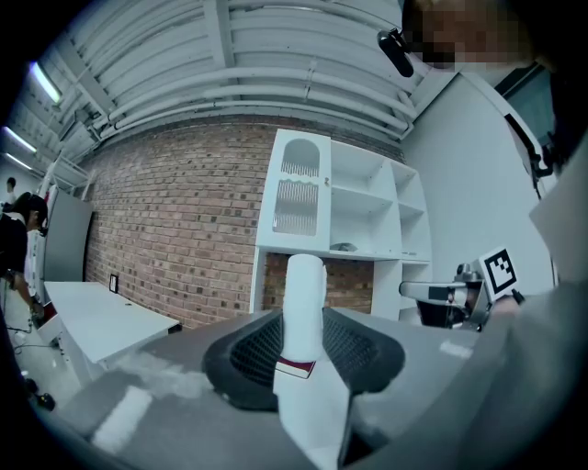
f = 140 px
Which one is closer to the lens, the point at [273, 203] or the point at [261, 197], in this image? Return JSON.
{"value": "point at [273, 203]"}
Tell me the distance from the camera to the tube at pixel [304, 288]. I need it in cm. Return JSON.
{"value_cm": 10.8}
